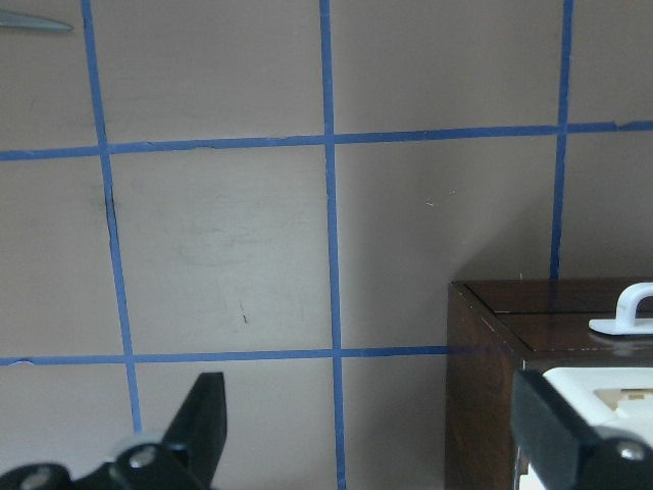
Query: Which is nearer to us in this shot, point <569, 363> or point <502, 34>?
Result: point <569, 363>
